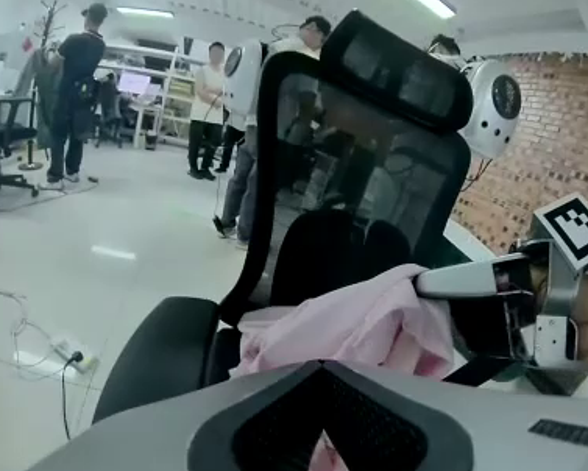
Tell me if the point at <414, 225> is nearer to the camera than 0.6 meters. Yes.
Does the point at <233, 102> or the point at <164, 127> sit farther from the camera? The point at <164, 127>.
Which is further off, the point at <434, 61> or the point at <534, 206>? The point at <534, 206>.
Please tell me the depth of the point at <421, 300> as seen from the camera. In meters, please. About 0.19 meters.
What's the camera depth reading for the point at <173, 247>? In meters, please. About 1.50 meters.
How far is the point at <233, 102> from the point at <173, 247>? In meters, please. About 0.98 meters.
